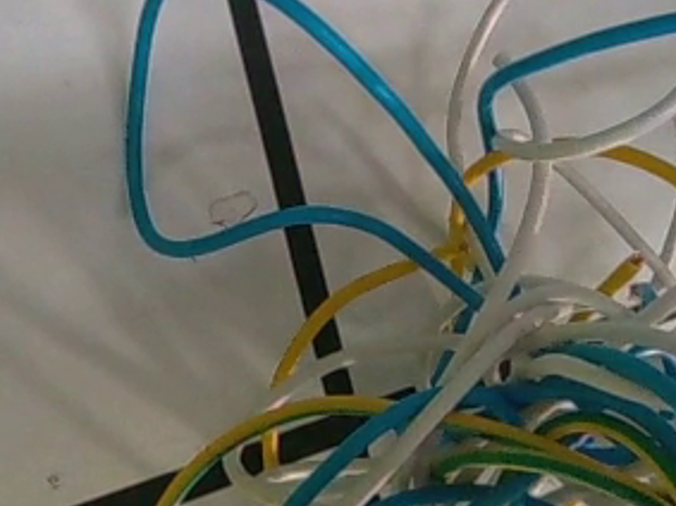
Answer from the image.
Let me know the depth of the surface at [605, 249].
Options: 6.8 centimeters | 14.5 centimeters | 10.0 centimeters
14.5 centimeters
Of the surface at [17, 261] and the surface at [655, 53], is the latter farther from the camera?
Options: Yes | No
Yes
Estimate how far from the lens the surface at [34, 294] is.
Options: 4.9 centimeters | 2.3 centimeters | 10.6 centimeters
10.6 centimeters
